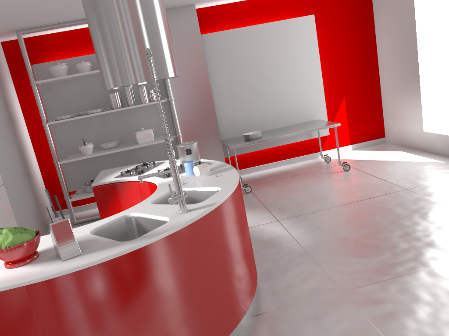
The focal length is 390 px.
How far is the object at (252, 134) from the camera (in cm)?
539.6
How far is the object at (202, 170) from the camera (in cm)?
291.6
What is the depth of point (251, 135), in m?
5.393
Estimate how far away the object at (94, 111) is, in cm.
500.9
